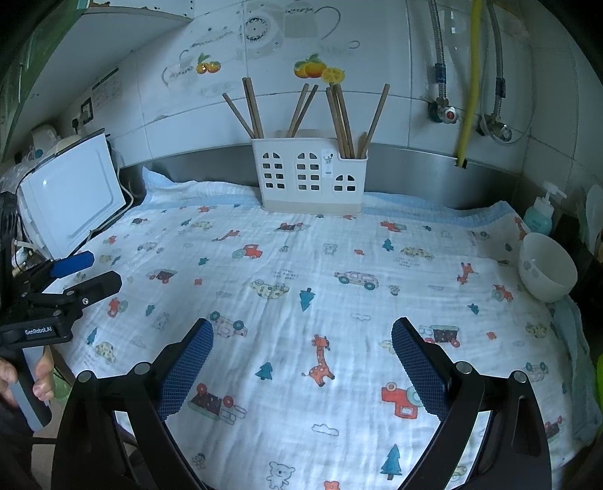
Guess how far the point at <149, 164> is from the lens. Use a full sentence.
In camera coordinates, the point at <149, 164> has a depth of 20.5 inches.

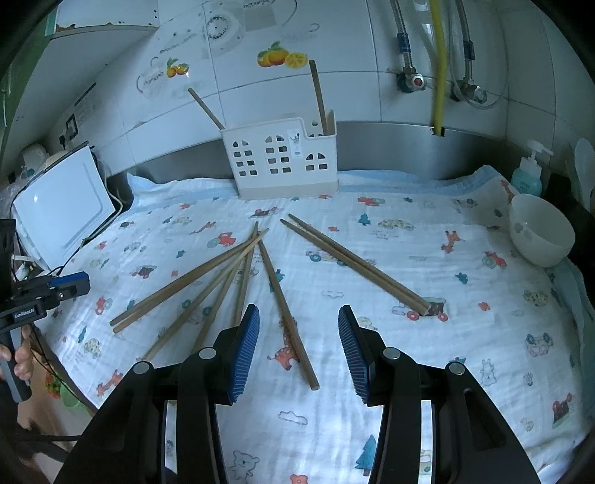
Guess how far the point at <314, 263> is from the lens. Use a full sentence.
In camera coordinates, the point at <314, 263> has a depth of 10.4 inches.

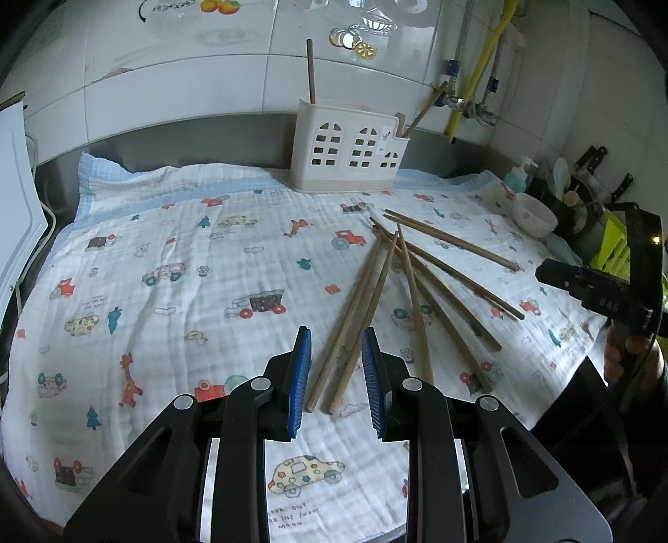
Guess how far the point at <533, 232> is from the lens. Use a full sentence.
In camera coordinates, the point at <533, 232> has a depth of 17.6 inches.

